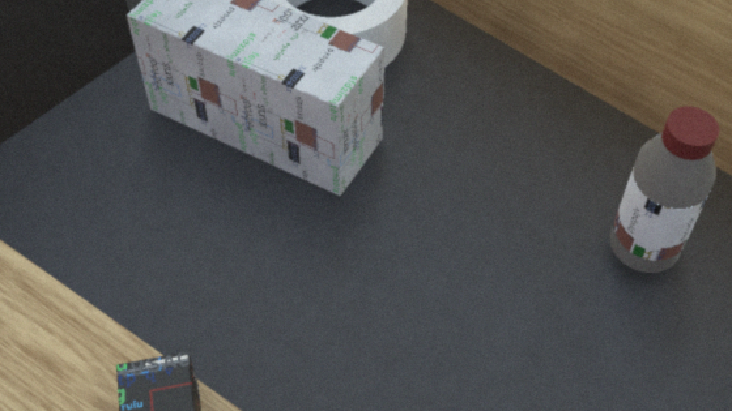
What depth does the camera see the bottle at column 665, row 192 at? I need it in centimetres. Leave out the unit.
56.9
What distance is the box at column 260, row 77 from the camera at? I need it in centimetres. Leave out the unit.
61.6
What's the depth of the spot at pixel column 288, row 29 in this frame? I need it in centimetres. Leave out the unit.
63.5
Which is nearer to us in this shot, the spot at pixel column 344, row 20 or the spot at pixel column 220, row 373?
spot at pixel column 220, row 373
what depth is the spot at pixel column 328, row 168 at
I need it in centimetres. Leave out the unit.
65.3
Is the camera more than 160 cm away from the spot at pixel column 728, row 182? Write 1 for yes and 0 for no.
0
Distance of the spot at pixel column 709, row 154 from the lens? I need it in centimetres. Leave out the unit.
56.1
